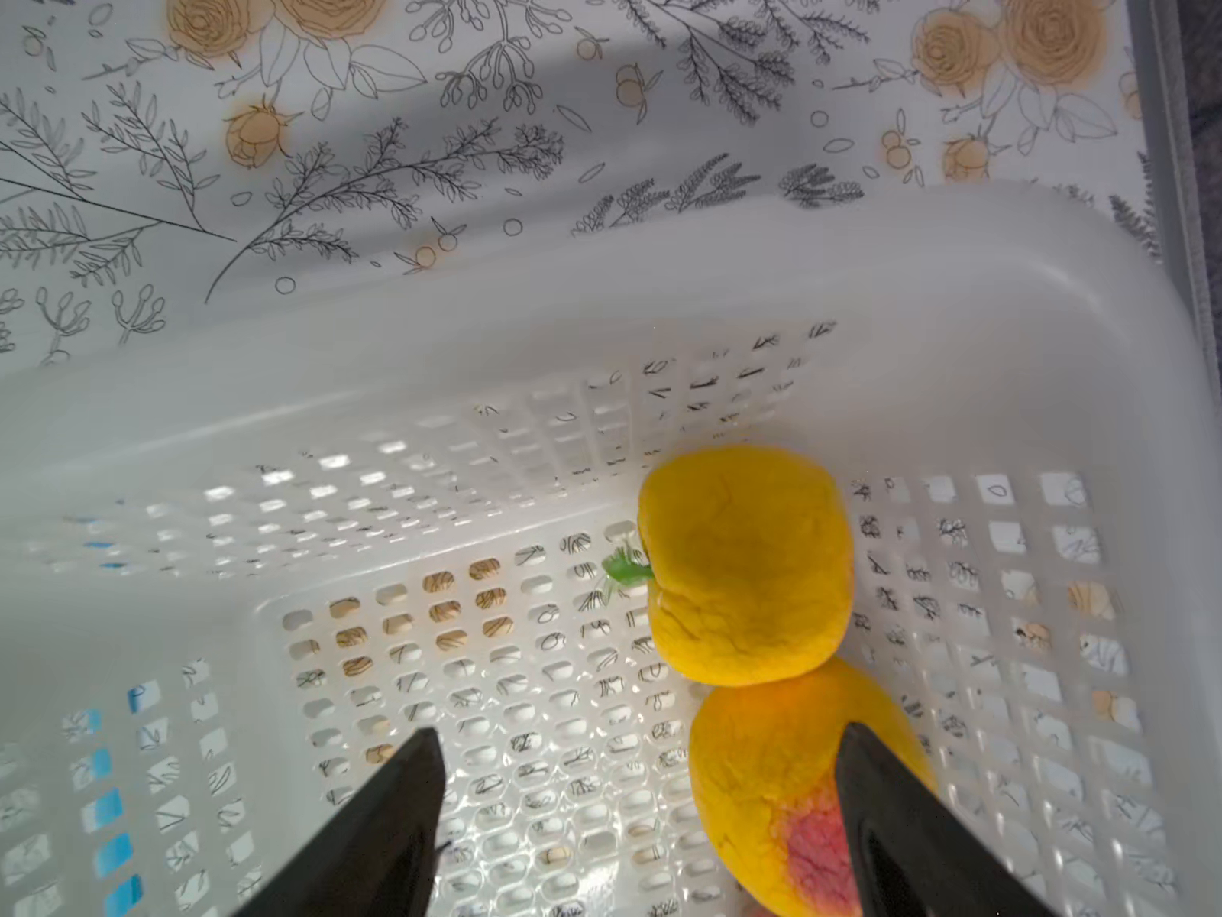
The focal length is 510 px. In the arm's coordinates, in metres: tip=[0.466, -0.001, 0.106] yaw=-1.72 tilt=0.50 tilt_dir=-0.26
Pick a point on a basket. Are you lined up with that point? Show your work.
Basket: pixel (253, 545)
Going straight down, the gripper lands at: (622, 622)
Offset right in the image: about -0.101 m
Offset up in the image: about 0.030 m
Image right, in the arm's axes = (cos(yaw), sin(yaw)) = (cos(-1.72), sin(-1.72)) = (-0.149, -0.989)
Image up, in the arm's axes = (-sin(yaw), cos(yaw)) = (0.989, -0.149)
Move = offset right * image right + offset up * image up = -0.101 * (-0.149, -0.989) + 0.030 * (0.989, -0.149) = (0.045, 0.095) m
Target = tip + move = (0.466, -0.001) + (0.045, 0.095) = (0.511, 0.094) m
Distance to move = sqrt(0.045^2 + 0.095^2) = 0.105 m
Lined up (within 0.02 m)? 0.105 >= 0.02, so no
